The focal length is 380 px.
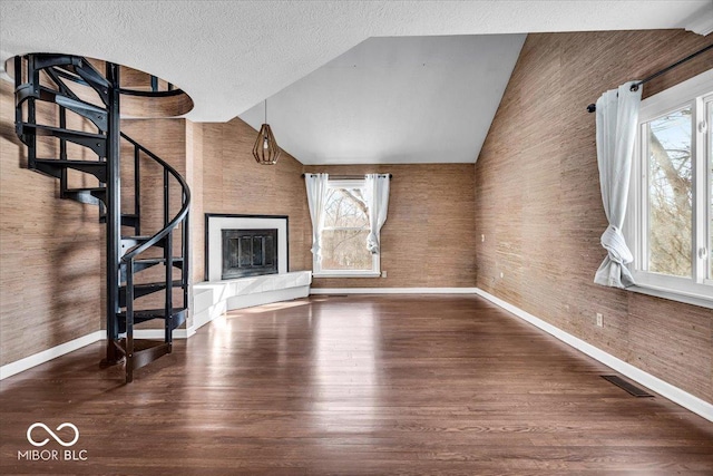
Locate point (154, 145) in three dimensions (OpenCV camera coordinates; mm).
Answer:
(-2264, -1035, 4250)

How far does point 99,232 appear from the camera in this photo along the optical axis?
13.8ft

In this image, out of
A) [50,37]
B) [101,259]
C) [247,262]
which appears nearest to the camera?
[50,37]

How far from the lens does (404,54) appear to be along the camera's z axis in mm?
5020

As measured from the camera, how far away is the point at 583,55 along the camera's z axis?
145 inches

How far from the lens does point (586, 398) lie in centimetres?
269

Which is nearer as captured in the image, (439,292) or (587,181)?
(587,181)

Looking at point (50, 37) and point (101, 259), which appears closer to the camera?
point (50, 37)

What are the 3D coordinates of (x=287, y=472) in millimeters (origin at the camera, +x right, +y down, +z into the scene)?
(-341, 1164, 1888)

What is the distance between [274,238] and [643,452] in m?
5.56

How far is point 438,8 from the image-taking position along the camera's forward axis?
2.22 meters

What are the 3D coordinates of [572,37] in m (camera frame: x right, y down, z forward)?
(2.18, -2.03, 3.84)

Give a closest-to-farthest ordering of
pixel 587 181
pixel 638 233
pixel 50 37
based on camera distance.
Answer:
1. pixel 50 37
2. pixel 638 233
3. pixel 587 181

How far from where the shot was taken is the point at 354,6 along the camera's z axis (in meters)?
2.20

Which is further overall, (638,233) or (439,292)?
(439,292)

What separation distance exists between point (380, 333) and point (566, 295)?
203 centimetres

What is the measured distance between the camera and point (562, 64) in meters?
4.03

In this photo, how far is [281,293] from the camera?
6422 millimetres

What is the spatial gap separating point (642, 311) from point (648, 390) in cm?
58

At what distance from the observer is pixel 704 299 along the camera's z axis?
7.91 feet

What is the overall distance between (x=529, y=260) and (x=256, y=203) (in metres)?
4.23

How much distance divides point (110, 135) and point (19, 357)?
6.81 ft

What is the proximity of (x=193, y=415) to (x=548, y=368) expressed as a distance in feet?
9.28
